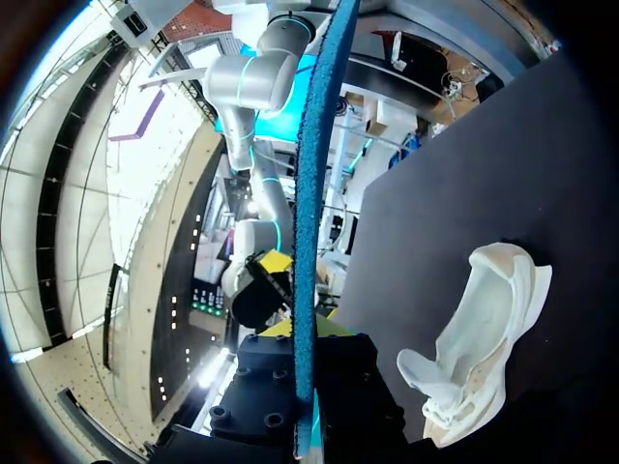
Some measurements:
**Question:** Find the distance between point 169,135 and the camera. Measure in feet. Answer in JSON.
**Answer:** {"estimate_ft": 12.4}

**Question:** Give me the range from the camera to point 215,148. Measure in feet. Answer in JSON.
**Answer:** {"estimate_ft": 17.2}

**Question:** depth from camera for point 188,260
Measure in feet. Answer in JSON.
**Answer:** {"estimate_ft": 17.7}

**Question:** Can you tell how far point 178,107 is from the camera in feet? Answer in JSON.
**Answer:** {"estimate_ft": 11.4}

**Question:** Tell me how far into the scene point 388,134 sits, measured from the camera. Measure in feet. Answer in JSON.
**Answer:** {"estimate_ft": 6.1}

